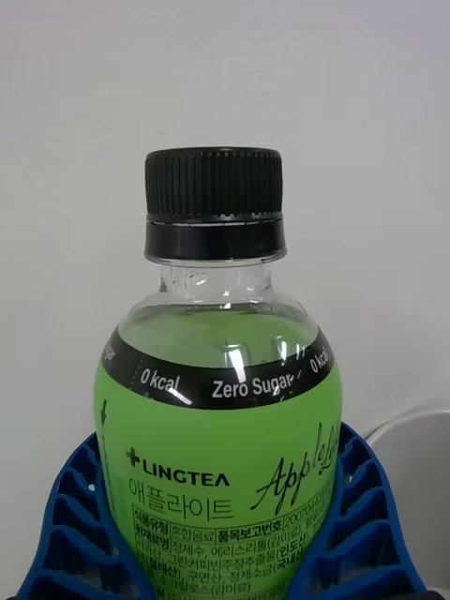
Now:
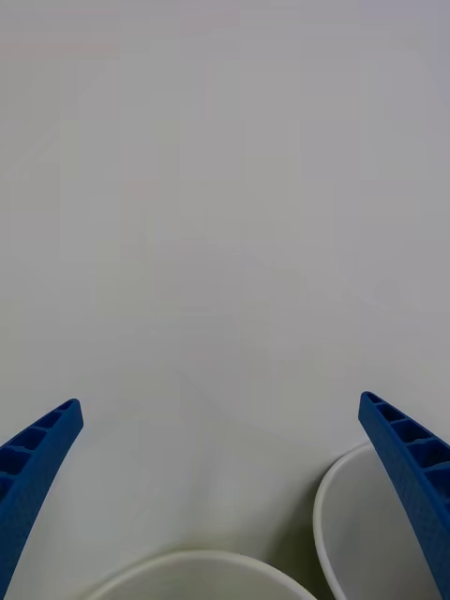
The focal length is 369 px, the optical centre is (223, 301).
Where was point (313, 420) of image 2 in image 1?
[345, 391]
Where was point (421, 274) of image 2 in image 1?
out of view
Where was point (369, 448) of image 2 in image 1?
[407, 419]
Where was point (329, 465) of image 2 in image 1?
[365, 438]
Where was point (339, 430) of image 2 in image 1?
[374, 401]
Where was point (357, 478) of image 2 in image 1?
[395, 451]
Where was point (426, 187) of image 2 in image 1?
out of view
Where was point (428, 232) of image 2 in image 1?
out of view
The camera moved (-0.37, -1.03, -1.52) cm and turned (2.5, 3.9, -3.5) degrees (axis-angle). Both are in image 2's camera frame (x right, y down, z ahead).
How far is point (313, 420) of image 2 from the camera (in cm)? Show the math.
Same point in image 1: (345, 391)
Lens distortion: small
Without the rotation = (345, 391) rotated by (-2.5, -3.9, 3.5) degrees = (313, 413)
Parallax in y = 413 - 420 = -7 px, too small to triangulate
Depth by eye ≈ 30.1 cm
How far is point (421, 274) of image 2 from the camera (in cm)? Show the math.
Same point in image 1: out of view, so can't triangulate
Depth by eye ≈ 32.4 cm
